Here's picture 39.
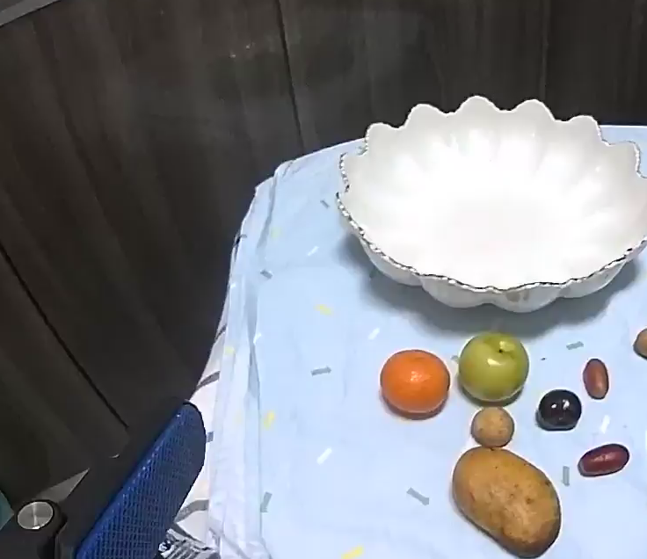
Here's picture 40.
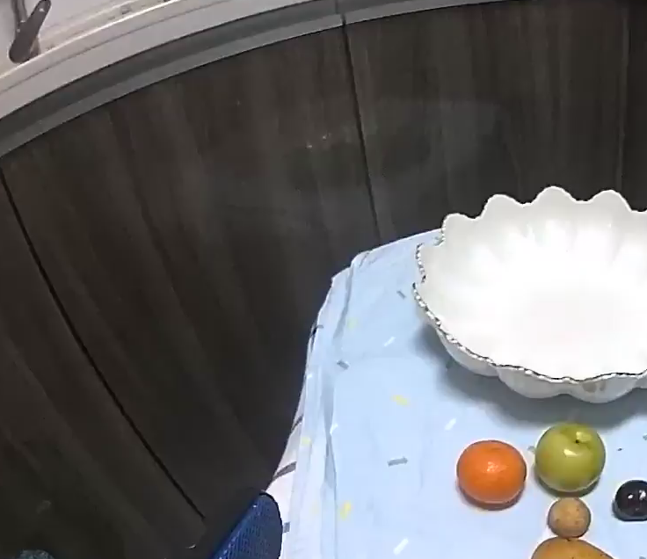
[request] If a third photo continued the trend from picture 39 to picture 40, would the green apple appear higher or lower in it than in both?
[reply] Lower.
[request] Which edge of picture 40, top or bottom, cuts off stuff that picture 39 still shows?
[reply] Bottom.
